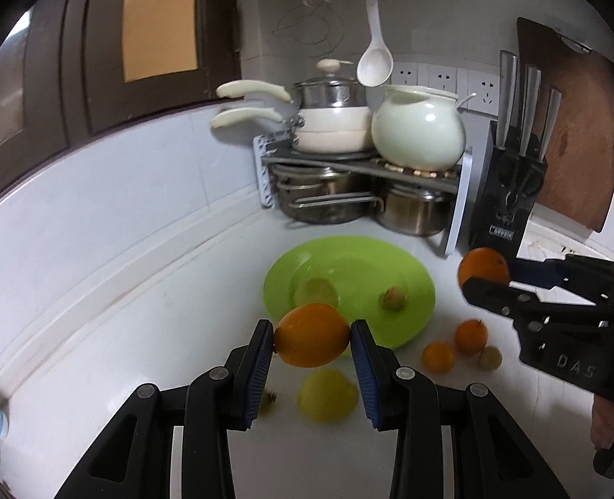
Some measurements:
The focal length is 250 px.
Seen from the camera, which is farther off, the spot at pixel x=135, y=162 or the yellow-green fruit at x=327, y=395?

My answer is the spot at pixel x=135, y=162.

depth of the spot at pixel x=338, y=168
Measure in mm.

About 404mm.

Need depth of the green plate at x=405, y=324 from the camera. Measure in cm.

26.0cm.

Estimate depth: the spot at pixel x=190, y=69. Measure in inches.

Looks like 15.5in.

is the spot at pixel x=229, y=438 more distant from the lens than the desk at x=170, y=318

nope

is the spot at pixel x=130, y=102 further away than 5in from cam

yep

